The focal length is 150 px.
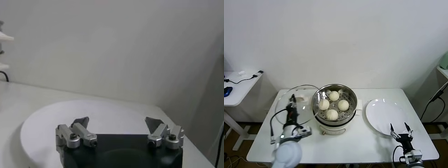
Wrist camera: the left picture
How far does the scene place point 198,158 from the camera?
1.144 feet

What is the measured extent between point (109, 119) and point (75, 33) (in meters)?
0.361

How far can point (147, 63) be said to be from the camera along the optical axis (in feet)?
2.076

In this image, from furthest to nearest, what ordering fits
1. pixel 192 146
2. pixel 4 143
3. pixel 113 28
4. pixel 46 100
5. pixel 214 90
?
pixel 214 90
pixel 113 28
pixel 46 100
pixel 192 146
pixel 4 143

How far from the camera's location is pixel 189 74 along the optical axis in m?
0.660

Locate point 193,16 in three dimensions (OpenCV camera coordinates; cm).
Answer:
(32.5, -26.7, 59.3)

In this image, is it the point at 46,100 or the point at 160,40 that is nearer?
the point at 46,100

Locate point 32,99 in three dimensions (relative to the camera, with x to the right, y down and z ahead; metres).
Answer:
(-0.265, 0.052, 0.491)

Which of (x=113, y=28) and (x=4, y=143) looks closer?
(x=4, y=143)

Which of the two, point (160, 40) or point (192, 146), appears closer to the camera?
point (192, 146)

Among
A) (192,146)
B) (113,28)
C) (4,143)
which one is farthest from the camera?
(113,28)

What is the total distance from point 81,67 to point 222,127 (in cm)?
55.9

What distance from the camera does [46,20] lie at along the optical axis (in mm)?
566

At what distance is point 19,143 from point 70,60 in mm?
387

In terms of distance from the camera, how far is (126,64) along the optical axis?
2.060 ft

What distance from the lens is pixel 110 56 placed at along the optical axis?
614mm

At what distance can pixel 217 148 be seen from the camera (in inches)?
21.30

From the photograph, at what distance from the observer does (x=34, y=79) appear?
61.9 centimetres

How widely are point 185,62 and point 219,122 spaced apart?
36.8 centimetres

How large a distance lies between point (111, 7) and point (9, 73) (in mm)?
491

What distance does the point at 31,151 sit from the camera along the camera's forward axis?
0.235 metres

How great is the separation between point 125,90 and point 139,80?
0.078 m

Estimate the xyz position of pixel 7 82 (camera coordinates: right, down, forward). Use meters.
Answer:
(-0.428, -0.005, 0.601)
